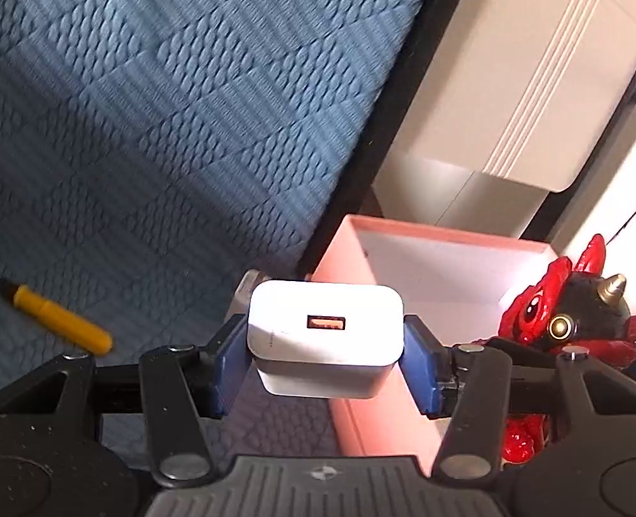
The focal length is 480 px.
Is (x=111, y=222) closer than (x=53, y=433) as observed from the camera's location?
No

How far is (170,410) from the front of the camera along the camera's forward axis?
0.078m

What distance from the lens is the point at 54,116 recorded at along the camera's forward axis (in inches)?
13.56

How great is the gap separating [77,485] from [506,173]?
0.529 meters

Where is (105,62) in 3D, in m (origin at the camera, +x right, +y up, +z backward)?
(-0.169, 0.151, -0.326)

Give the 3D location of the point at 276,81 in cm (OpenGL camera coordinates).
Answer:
(-3.5, 14.6, -37.4)

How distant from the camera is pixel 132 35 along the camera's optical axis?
317 millimetres

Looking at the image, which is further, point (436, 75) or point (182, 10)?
point (436, 75)

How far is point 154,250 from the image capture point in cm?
45.5

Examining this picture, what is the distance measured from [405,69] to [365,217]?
0.148 metres

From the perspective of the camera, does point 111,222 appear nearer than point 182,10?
No

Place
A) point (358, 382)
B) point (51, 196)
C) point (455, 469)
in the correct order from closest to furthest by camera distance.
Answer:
point (455, 469) → point (358, 382) → point (51, 196)

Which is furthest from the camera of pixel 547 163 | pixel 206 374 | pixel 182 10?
pixel 547 163

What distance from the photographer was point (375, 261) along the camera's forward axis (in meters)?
0.506

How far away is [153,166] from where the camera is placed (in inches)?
15.87

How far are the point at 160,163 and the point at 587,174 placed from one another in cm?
51.4

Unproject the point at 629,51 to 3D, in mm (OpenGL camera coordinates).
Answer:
(365, 233, -427)

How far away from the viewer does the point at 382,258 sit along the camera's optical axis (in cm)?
50.7

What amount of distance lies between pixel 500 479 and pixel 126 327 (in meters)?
0.396

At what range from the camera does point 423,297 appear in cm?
57.3

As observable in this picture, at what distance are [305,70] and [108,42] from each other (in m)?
0.164

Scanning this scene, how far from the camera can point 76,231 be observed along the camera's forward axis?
41.4 centimetres

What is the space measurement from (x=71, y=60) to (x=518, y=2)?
391mm
